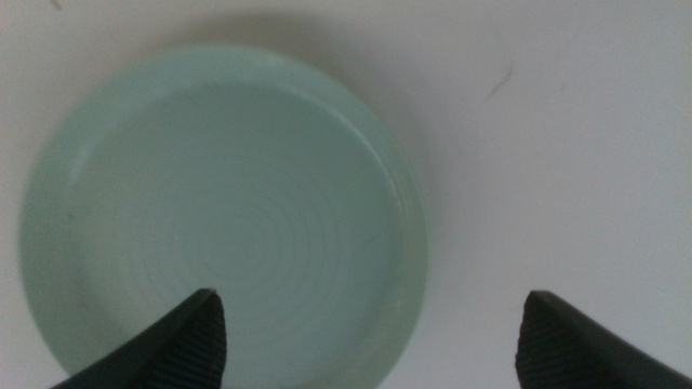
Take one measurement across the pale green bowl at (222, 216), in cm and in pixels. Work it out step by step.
True size ~ 19.2 cm
Edges: (20, 217), (423, 217)
Size in pixels = 423 - 20 = 403 px
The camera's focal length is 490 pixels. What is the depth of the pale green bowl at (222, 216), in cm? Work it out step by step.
Distance from the camera = focal length * true size / size in pixels = 490 * 19.2 / 403 = 23.3 cm
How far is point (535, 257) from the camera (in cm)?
23.4
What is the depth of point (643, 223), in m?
0.229
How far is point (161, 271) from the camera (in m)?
0.238
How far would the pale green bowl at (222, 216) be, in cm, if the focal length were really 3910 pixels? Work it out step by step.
Distance from the camera = focal length * true size / size in pixels = 3910 * 19.2 / 403 = 186.3 cm
